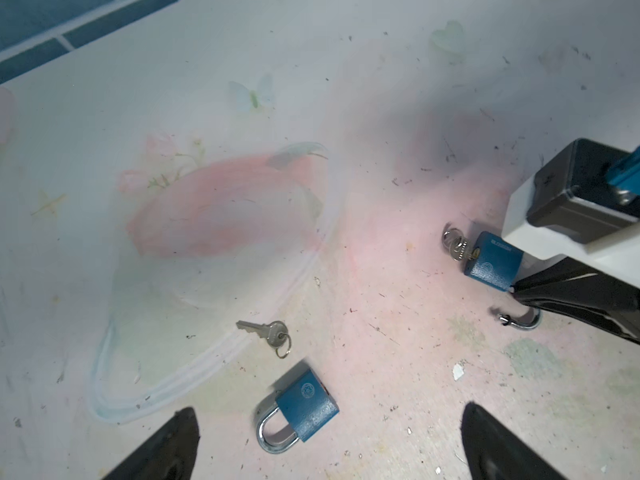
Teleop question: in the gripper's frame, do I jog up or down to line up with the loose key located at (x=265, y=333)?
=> down
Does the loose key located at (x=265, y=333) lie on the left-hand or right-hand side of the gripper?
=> left
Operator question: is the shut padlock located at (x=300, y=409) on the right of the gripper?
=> No
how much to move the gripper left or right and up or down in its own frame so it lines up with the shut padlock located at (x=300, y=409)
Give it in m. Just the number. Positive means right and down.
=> (-0.02, 0.10)
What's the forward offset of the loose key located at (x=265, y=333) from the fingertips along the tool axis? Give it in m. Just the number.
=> 0.11
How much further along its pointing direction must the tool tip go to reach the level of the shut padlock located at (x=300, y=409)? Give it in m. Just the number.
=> 0.07
